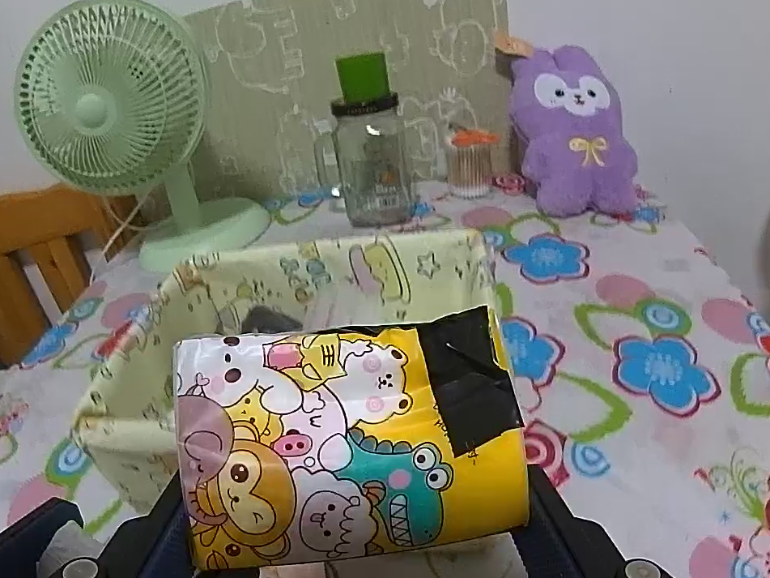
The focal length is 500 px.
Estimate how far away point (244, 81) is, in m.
0.58
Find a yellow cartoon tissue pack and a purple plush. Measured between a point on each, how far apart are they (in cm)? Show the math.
Yellow cartoon tissue pack: pixel (345, 443), depth: about 9.9 cm
Purple plush: pixel (565, 110), depth: about 46.8 cm
Difference in the image plane: about 35.3 cm
Depth difference = 46.8 - 9.9 = 36.9 cm
Total distance = sqrt(difference in the image plane^2 + depth difference^2) = sqrt(35.3^2 + 36.9^2) = 51.1 cm
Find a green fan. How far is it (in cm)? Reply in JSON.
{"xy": [111, 88], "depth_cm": 37.6}
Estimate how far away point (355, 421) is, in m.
0.10
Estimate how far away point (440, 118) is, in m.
0.59
